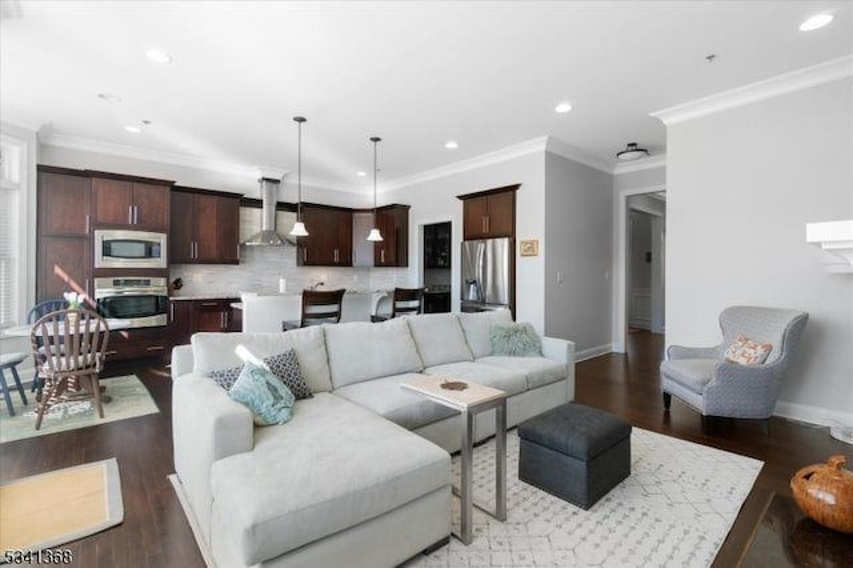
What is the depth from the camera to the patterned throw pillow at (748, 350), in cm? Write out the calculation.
Edge pixels: (727, 347), (768, 358)
Actual span parallel to the image plane ≈ 34.2 cm
Span in pixels = √((768 - 727)² + (358 - 347)²) = 42 px
Focal length ≈ 400 px
Distance = focal length × actual span / span in pixels = 400 × 34.2 / 42 = 325.7 cm
